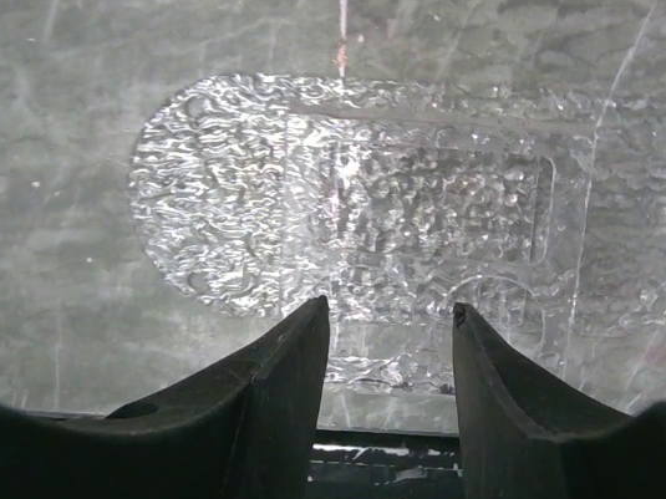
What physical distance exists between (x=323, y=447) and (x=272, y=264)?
0.10m

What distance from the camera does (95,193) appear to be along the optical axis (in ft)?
0.93

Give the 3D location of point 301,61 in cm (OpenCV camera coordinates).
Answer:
(-1.4, -8.9, 25.8)

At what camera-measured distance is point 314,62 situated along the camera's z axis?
257 mm

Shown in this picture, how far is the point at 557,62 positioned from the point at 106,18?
0.21m

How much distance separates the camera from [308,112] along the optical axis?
0.857 feet

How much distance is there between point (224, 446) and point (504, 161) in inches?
8.38

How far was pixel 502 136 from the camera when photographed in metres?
0.25

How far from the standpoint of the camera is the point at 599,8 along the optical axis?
23.3cm

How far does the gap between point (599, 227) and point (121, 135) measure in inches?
9.32

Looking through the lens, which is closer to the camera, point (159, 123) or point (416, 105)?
point (416, 105)

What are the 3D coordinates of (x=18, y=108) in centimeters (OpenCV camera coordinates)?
(-15.1, -6.8, 28.3)

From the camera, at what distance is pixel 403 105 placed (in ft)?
0.83

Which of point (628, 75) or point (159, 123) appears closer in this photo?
point (628, 75)

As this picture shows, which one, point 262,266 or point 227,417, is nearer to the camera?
point 227,417

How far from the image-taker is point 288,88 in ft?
0.86

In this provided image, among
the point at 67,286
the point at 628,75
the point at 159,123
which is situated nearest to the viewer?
the point at 628,75

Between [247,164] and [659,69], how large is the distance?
0.660ft

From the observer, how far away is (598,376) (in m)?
0.26

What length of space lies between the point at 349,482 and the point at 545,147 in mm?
198

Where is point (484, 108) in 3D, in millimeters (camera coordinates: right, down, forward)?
(72, -67, 248)

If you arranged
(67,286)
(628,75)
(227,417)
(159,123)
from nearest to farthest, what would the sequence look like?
1. (227,417)
2. (628,75)
3. (159,123)
4. (67,286)

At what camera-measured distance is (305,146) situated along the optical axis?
0.26 metres
